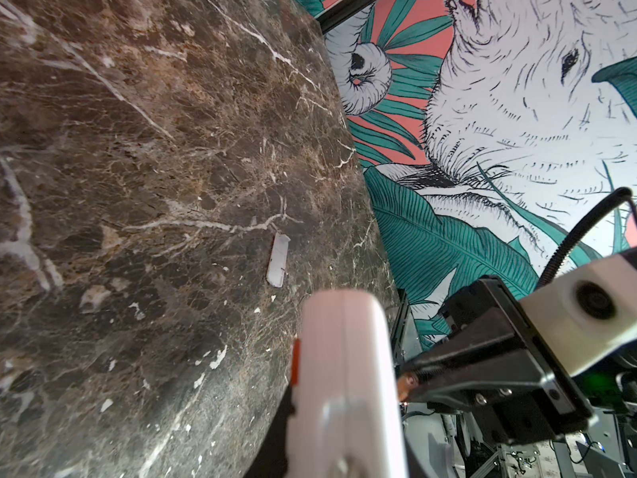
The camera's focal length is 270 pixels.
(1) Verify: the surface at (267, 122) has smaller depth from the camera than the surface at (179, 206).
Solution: No
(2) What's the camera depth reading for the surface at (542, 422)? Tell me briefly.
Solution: About 0.17 m from the camera.
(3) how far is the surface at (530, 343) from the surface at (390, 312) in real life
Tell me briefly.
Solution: Just about 0.50 m.
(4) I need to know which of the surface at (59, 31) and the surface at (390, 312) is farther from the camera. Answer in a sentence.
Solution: The surface at (390, 312) is the farther one.
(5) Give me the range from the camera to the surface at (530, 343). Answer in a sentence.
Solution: The camera is 0.17 m from the surface at (530, 343).
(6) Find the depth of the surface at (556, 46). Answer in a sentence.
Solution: The depth is 0.52 m.
